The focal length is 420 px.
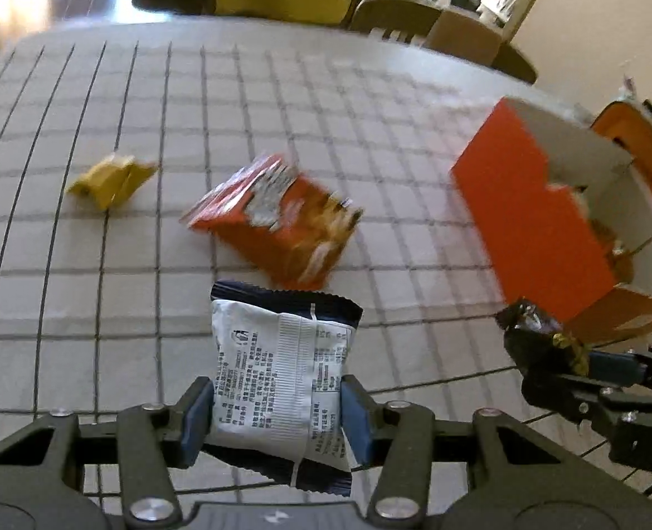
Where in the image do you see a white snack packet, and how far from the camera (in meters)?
(282,383), 0.129 meters

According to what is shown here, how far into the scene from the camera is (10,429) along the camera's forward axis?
0.564 feet

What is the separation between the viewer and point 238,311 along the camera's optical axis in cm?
13.2

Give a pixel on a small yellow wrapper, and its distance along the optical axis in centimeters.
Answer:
(111, 180), 25.8 centimeters

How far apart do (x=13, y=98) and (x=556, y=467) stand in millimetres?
464

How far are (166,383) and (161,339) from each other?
1.11 inches

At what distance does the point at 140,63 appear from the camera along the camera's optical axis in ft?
1.228

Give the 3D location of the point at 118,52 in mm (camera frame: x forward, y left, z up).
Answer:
(377, 220, 240)

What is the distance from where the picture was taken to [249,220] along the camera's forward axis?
265 millimetres

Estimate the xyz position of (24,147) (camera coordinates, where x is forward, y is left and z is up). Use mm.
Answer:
(274, 249, 104)

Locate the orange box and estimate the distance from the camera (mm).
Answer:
(536, 215), 315 mm

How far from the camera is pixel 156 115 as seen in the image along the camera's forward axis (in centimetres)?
33.8

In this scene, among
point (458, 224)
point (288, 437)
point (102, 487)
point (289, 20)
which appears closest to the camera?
point (288, 437)

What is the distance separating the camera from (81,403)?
7.76 inches

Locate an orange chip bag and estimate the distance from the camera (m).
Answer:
[280,219], 0.276 m

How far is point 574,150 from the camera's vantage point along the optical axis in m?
0.417

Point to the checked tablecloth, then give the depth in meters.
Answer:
[0, 305], 0.206 meters

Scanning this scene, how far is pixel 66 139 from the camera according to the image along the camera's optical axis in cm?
29.2

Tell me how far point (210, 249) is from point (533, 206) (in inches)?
10.25

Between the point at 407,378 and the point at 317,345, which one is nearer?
the point at 317,345

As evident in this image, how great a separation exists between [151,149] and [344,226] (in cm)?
17.2

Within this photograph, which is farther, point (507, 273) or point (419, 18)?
point (419, 18)
